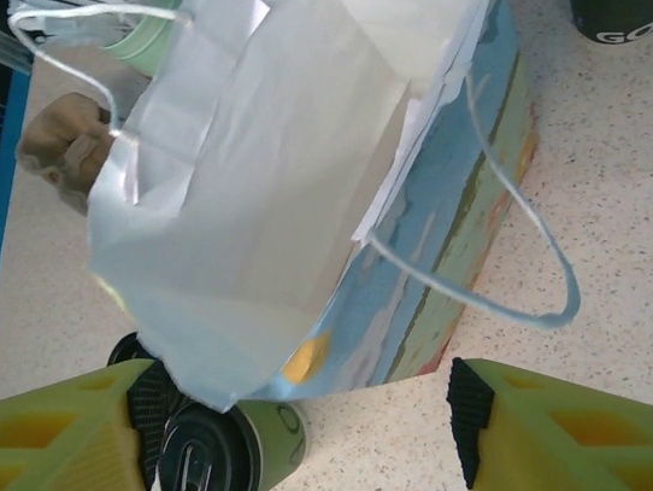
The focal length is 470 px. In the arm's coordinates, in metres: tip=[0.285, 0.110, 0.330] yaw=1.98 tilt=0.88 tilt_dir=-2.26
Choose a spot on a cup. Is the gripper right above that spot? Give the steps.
Cup: pixel (251, 448)
Where the gripper would land: (507, 357)
Gap right in the image: about -0.164 m
Gap up in the image: about -0.059 m
Image right, in the arm's axes = (cos(yaw), sin(yaw)) = (cos(1.98), sin(1.98)) = (-0.398, 0.917)
Image up, in the arm's axes = (-sin(yaw), cos(yaw)) = (-0.917, -0.398)
Move = gap right * image right + gap up * image up = -0.164 * (-0.398, 0.917) + (-0.059) * (-0.917, -0.398) = (0.119, -0.127) m
New position = tip + move = (0.285, 0.110) + (0.119, -0.127) = (0.404, -0.017) m
Length of the move = sqrt(0.119^2 + (-0.127)^2) = 0.174 m
Lined up (within 0.02 m)? 0.174 >= 0.02, so no
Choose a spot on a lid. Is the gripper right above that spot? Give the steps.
Lid: pixel (210, 455)
Where the gripper would land: (507, 357)
Gap right in the image: about -0.188 m
Gap up in the image: about -0.062 m
Image right, in the arm's axes = (cos(yaw), sin(yaw)) = (cos(1.98), sin(1.98)) = (-0.398, 0.917)
Image up, in the arm's axes = (-sin(yaw), cos(yaw)) = (-0.917, -0.398)
Move = gap right * image right + gap up * image up = -0.188 * (-0.398, 0.917) + (-0.062) * (-0.917, -0.398) = (0.132, -0.148) m
New position = tip + move = (0.285, 0.110) + (0.132, -0.148) = (0.417, -0.038) m
Length of the move = sqrt(0.132^2 + (-0.148)^2) = 0.198 m
Lined up (within 0.02 m)? 0.198 >= 0.02, so no
